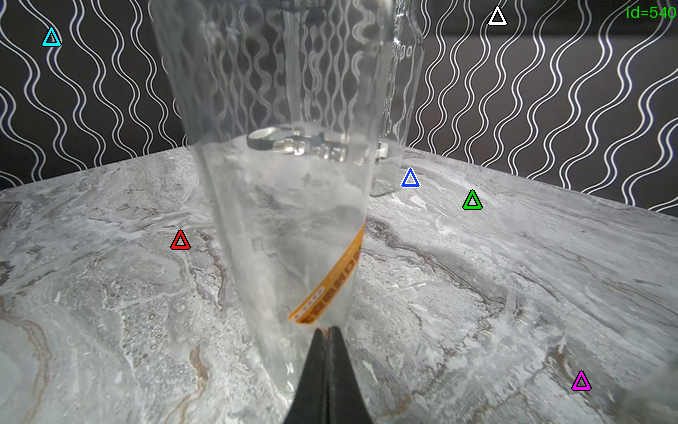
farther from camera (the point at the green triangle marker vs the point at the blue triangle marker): The point at the blue triangle marker.
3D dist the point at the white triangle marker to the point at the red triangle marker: 62 cm.
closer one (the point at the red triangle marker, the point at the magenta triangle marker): The point at the magenta triangle marker.
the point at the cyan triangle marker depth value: 37 cm.
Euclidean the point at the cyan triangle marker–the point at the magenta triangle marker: 74 cm.
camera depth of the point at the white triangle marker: 43 cm.
